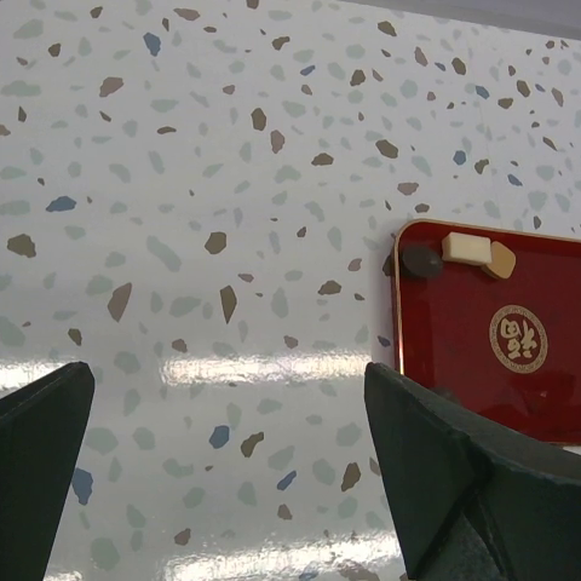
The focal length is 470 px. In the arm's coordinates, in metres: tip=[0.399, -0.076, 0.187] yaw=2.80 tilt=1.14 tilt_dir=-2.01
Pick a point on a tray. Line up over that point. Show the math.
Tray: pixel (561, 390)
Where the gripper would land: (182, 403)
Gap right in the picture: about 0.303 m
Gap up in the picture: about 0.013 m
Picture right, in the arm's axes = (cos(yaw), sin(yaw)) = (cos(2.80), sin(2.80)) = (-0.942, 0.335)
Picture up, in the arm's axes = (-sin(yaw), cos(yaw)) = (-0.335, -0.942)
Move = gap right * picture right + gap up * picture up = 0.303 * (-0.942, 0.335) + 0.013 * (-0.335, -0.942) = (-0.290, 0.089) m
New position = tip + move = (0.399, -0.076) + (-0.290, 0.089) = (0.109, 0.013) m
Length of the move = sqrt((-0.290)^2 + 0.089^2) = 0.303 m
Lined up before the move (within 0.02 m)? 0.303 >= 0.02, so no
